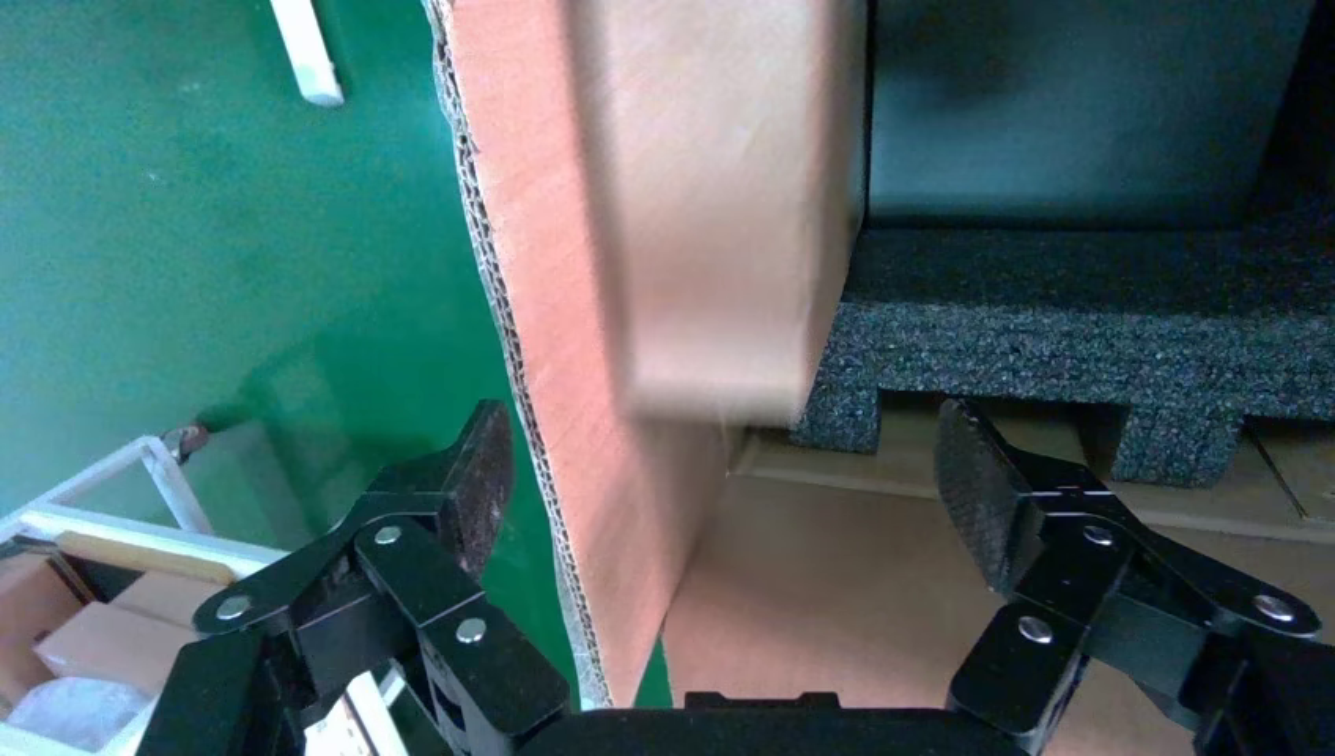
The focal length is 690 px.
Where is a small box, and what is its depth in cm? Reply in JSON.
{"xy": [118, 646], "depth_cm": 118.8}
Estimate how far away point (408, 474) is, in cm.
12.8
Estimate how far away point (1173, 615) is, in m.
0.096
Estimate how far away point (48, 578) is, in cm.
136.2
